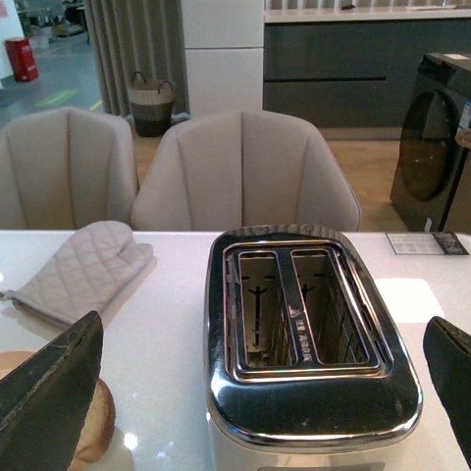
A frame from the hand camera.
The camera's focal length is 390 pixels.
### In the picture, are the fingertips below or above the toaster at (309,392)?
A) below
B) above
B)

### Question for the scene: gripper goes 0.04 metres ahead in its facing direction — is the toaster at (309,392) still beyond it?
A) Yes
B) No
A)

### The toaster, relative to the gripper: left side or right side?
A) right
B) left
A)

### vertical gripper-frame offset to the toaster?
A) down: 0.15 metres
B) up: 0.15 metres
A)

